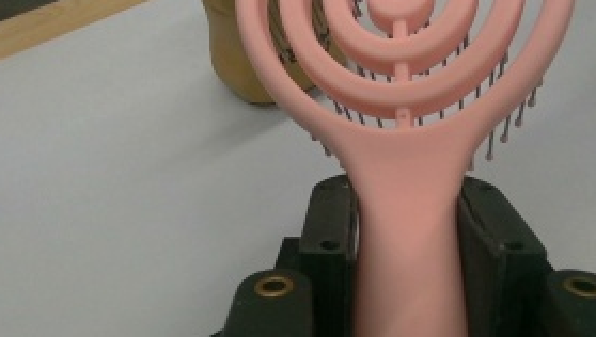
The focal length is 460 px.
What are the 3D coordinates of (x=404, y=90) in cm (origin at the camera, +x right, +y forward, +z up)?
(2.0, 8.6, 1.5)

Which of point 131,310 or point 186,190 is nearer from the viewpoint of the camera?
point 131,310

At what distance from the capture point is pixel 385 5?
0.295 feet

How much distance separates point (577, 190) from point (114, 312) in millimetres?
223

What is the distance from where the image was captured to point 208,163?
0.849 feet

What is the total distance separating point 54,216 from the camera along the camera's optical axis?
0.25m

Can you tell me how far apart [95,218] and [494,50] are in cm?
21.9

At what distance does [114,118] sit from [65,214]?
0.07 meters

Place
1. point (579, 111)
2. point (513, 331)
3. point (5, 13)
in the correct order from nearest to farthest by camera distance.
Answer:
point (513, 331) < point (579, 111) < point (5, 13)

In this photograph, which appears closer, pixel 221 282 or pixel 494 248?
pixel 494 248

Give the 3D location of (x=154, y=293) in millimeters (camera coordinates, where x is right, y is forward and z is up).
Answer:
(-63, 214, -56)

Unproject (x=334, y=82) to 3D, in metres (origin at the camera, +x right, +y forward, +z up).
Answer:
(0.007, 0.091, 0.017)

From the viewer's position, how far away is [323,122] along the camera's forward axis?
0.09 meters

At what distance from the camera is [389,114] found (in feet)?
0.29

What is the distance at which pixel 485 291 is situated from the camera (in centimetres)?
6.6

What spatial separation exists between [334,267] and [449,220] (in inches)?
1.00

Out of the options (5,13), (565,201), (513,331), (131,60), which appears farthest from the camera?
(5,13)

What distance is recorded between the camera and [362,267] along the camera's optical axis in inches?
3.12

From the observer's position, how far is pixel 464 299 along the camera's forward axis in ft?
0.24

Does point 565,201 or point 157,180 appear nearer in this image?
point 565,201

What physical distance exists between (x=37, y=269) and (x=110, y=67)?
0.494 feet

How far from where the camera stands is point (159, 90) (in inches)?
12.01

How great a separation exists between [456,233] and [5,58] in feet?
1.21
